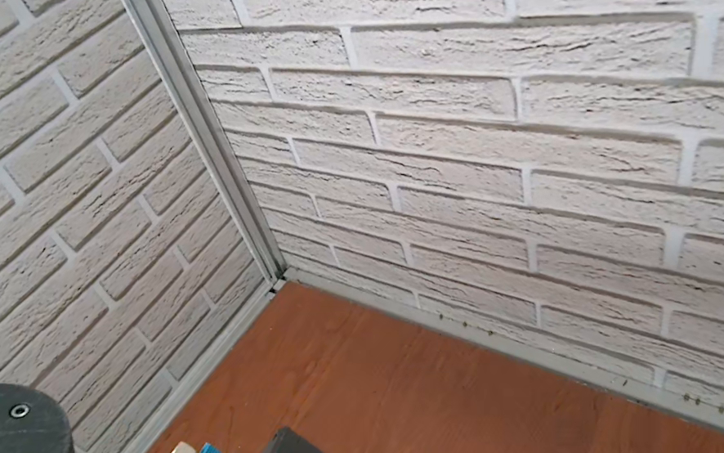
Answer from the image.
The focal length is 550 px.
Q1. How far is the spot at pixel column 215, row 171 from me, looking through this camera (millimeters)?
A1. 851 millimeters.

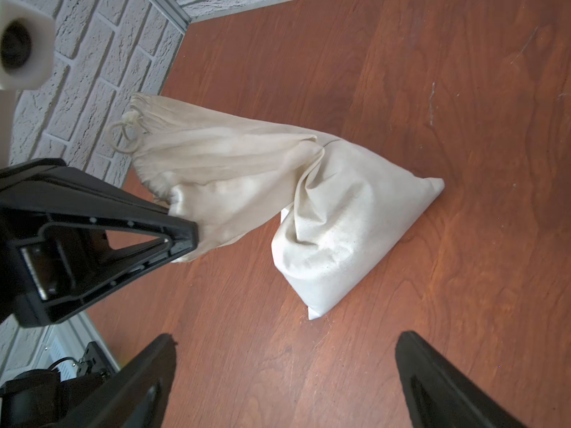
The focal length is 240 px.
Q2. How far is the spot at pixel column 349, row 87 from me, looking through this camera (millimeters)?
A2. 338 millimeters.

